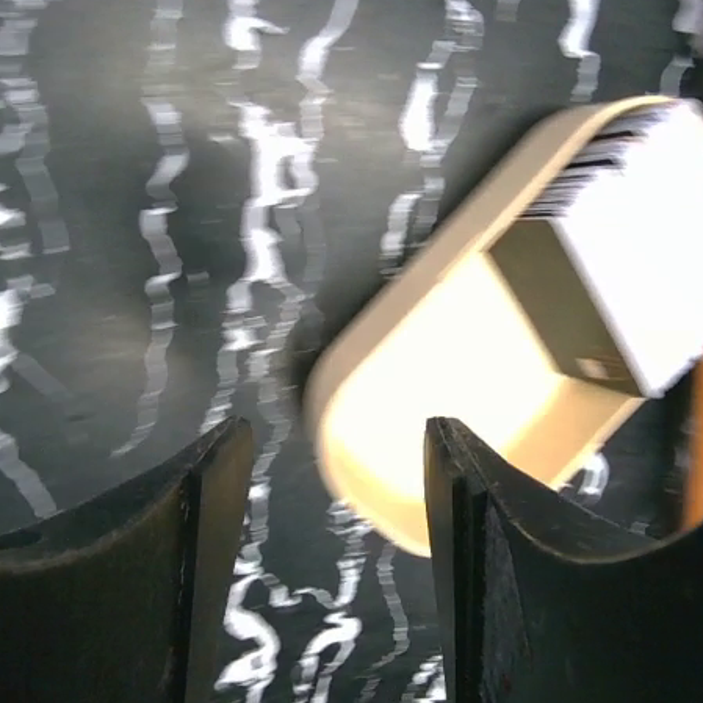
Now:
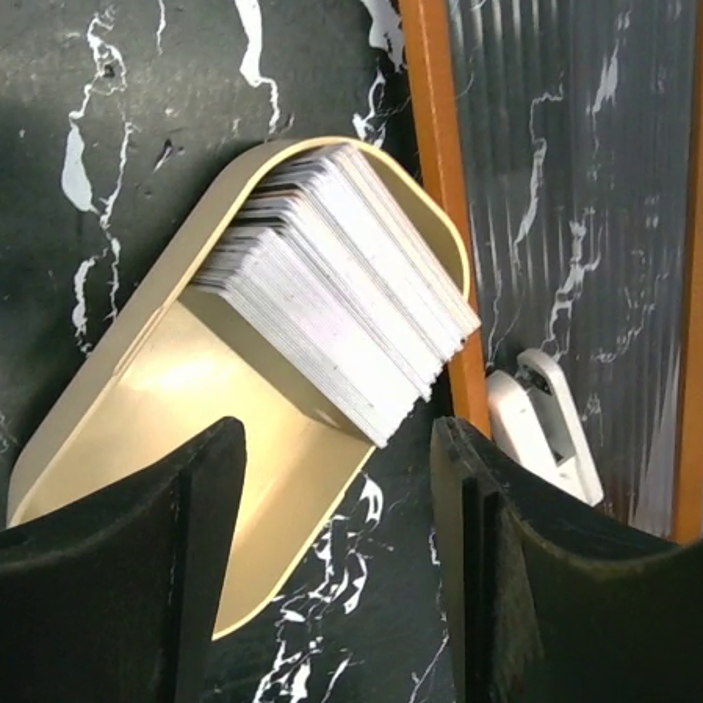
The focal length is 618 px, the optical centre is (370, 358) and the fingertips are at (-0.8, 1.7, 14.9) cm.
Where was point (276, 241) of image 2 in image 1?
[608, 179]
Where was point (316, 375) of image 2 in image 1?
[608, 316]
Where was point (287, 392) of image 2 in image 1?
[553, 341]
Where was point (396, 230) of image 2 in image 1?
out of view
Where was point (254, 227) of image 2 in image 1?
[582, 169]
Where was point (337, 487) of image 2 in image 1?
[579, 445]
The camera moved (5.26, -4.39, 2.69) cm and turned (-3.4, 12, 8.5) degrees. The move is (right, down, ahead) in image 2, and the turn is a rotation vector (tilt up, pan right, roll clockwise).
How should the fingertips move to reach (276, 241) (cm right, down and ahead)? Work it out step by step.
In image 1: (608, 179)
Lens distortion: small
Corrected for the turn = (608, 179) rotated by (3.4, -12, -8.5) degrees = (442, 126)
Disparity in x = 442 - 276 = 166 px
Pixels from centre = 442 - 370 = 72 px
Depth = (focal length × move right - pixels from centre × move ahead) / disparity = (618 × 5.26 - 72 × 2.69) / 166 = (3250.68 - 193.68) / 166 = 3057 / 166 = 18.4 cm
Right of the camera = (x - centre x) × depth / focal length = (276 - 370) × 18.4 / 618 = -2.8 cm
Down from the camera = (y - centre y) × depth / focal length = (241 - 358) × 18.4 / 618 = -3.5 cm
Offset = (right, down, depth) - fingertips = (-2.8, -3.5, 18.4) - (-0.8, 1.7, 14.9) = (-2.0, -5.2, 3.5) cm
Between the fingers? no
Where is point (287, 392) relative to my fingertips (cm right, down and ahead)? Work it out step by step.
In image 1: (553, 341)
Lens distortion: small
Corrected for the turn = (553, 341) rotated by (3.4, -12, -8.5) degrees = (413, 289)
Disparity in x = 413 - 287 = 126 px
Pixels from centre = 413 - 370 = 43 px
Depth = (focal length × move right - pixels from centre × move ahead) / disparity = (618 × 5.26 - 43 × 2.69) / 126 = (3250.68 - 115.67) / 126 = 3135.01 / 126 = 24.9 cm
Right of the camera = (x - centre x) × depth / focal length = (287 - 370) × 24.9 / 618 = -3.3 cm
Down from the camera = (y - centre y) × depth / focal length = (392 - 358) × 24.9 / 618 = 1.4 cm
Offset = (right, down, depth) - fingertips = (-3.3, 1.4, 24.9) - (-0.8, 1.7, 14.9) = (-2.5, -0.3, 10.0) cm
Between the fingers? no
